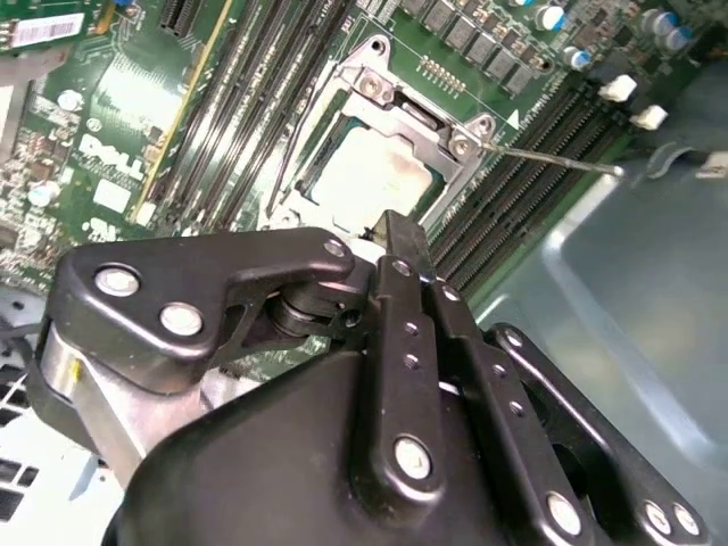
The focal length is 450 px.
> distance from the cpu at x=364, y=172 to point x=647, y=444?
143 mm
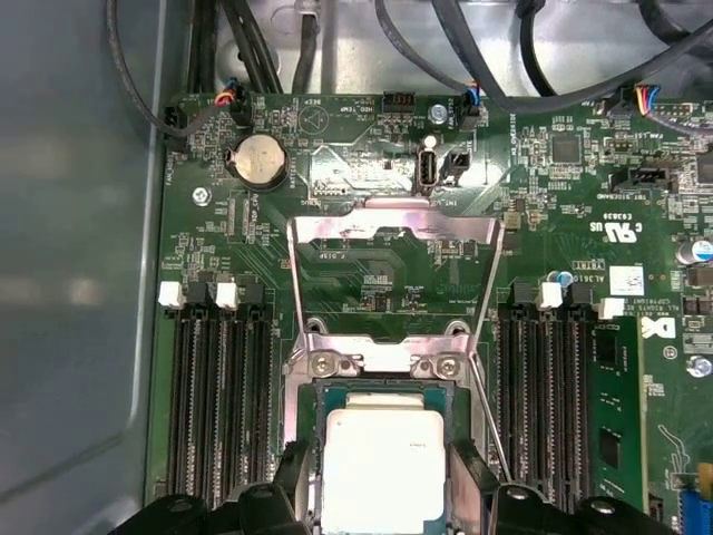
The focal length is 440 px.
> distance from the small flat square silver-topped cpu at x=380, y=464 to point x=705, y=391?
127 mm
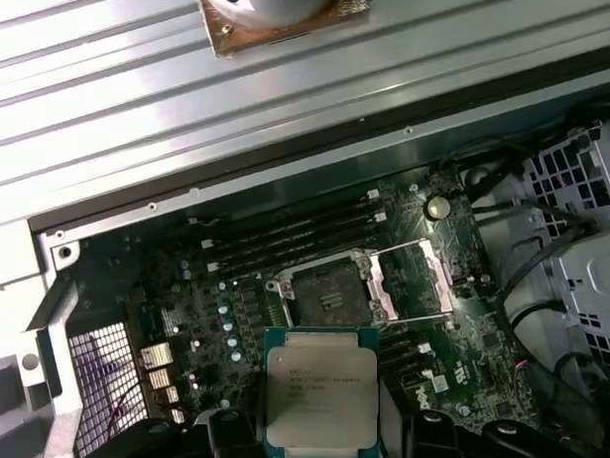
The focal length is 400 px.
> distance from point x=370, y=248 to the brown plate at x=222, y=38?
245 mm
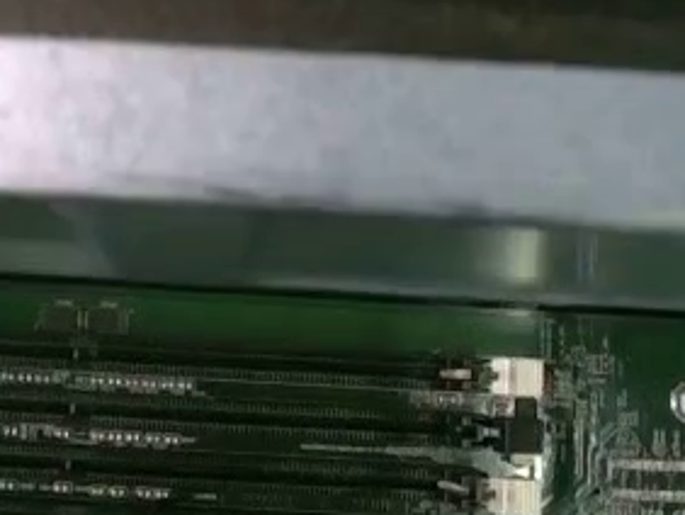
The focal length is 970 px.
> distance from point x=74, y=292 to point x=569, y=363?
97 mm
